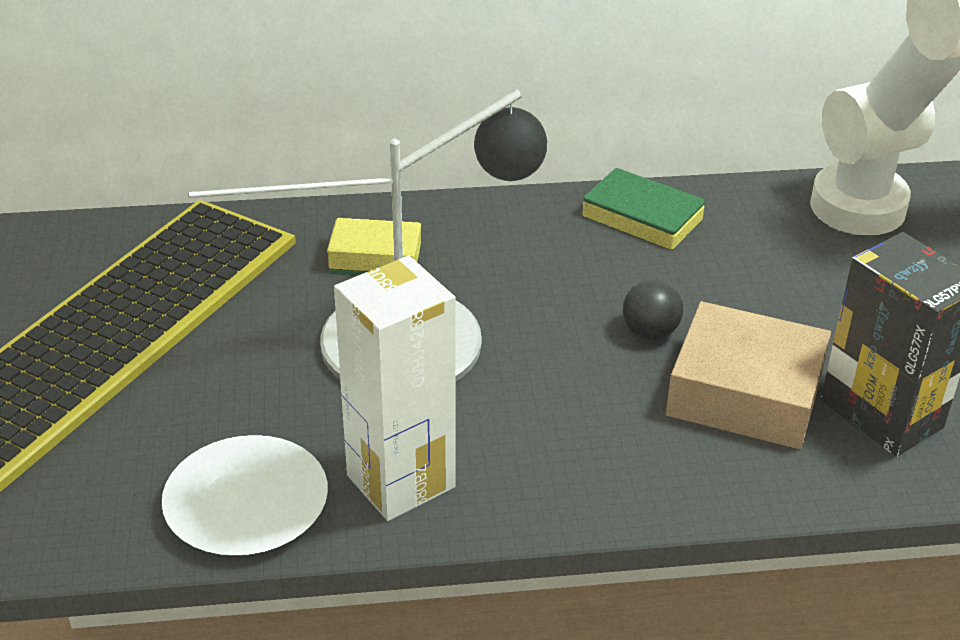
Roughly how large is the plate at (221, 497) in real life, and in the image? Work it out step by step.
True span ≈ 13.9 cm
Edge pixels: (162, 503), (326, 487)
Span in the image = √((326 - 162)² + (503 - 487)²) = 165 px
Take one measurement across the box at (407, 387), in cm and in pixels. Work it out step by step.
True span ≈ 9.6 cm
Edge pixels: (341, 392), (455, 384)
Span in the image = √((455 - 341)² + (392 - 384)²) = 114 px
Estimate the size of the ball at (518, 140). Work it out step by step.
True span ≈ 6.4 cm
Edge pixels: (480, 163), (542, 126)
Span in the image = √((542 - 480)² + (163 - 126)²) = 72 px
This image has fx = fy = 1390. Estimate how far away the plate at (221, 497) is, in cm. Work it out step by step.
Depth = focal length × true span / span in the image = 1390 × 13.9 / 165 = 117.1 cm
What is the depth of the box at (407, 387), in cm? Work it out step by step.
Depth = focal length × true span / span in the image = 1390 × 9.6 / 114 = 117.1 cm
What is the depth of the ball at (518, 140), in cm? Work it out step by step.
Depth = focal length × true span / span in the image = 1390 × 6.4 / 72 = 123.6 cm
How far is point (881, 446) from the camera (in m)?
1.263
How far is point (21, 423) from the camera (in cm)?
125.0
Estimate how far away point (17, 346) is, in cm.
133.2
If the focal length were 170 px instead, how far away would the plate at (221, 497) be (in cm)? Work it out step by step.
Depth = focal length × true span / span in the image = 170 × 13.9 / 165 = 14.3 cm
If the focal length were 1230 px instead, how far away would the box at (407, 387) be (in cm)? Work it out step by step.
Depth = focal length × true span / span in the image = 1230 × 9.6 / 114 = 103.6 cm
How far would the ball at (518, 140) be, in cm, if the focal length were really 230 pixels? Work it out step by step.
Depth = focal length × true span / span in the image = 230 × 6.4 / 72 = 20.4 cm
